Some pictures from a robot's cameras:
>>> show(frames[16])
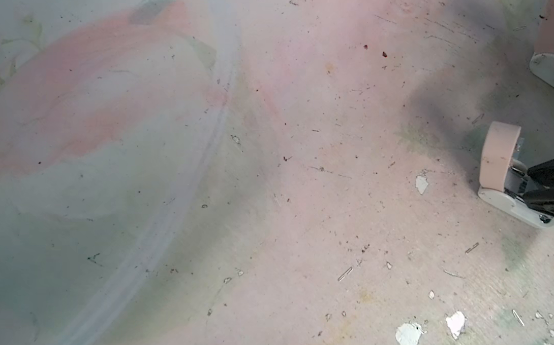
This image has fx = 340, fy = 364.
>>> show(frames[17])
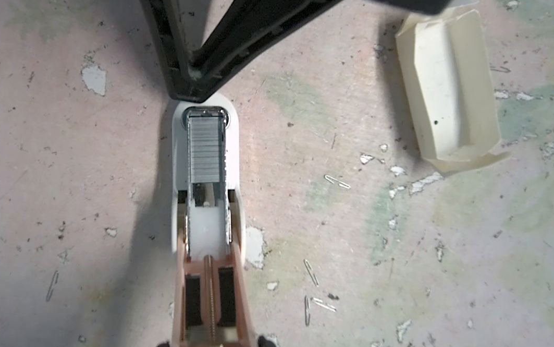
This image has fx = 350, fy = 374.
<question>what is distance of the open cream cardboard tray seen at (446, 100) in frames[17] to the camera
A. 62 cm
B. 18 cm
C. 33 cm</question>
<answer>B</answer>
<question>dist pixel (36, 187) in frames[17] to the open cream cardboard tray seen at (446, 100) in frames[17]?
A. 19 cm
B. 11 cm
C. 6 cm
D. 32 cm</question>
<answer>A</answer>
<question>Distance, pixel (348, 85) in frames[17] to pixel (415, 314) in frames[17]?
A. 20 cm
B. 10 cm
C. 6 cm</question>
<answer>B</answer>
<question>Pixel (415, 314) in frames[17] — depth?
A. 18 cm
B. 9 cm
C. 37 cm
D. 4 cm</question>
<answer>A</answer>
